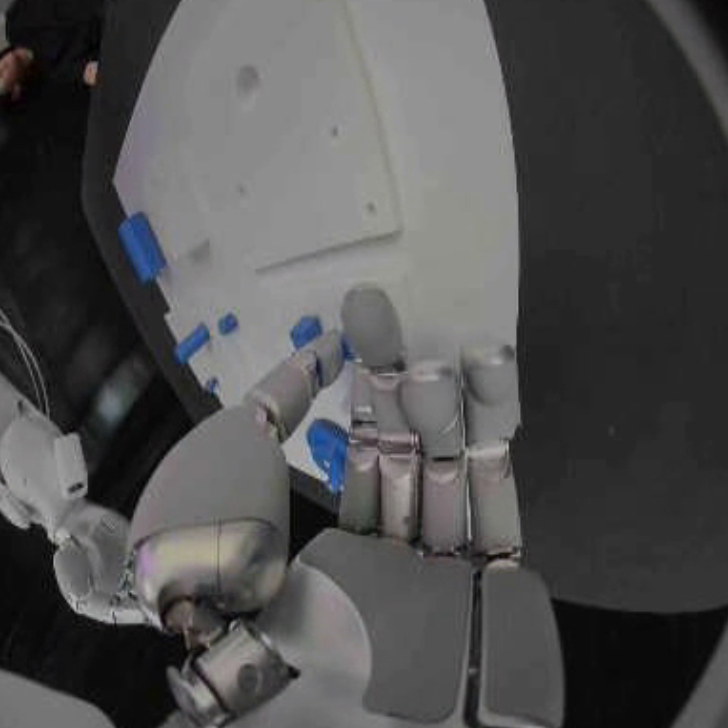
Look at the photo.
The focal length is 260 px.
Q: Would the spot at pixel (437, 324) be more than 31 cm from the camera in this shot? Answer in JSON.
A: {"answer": false}
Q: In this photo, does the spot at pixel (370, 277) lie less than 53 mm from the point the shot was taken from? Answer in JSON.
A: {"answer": false}
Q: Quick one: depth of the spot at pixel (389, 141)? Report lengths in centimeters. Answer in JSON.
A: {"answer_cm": 9.5}
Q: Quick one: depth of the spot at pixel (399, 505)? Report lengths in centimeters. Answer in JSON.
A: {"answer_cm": 8.9}
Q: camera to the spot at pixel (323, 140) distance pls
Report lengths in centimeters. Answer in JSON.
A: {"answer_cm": 9.7}
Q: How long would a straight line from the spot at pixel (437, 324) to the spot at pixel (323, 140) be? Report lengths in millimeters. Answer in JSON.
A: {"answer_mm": 88}
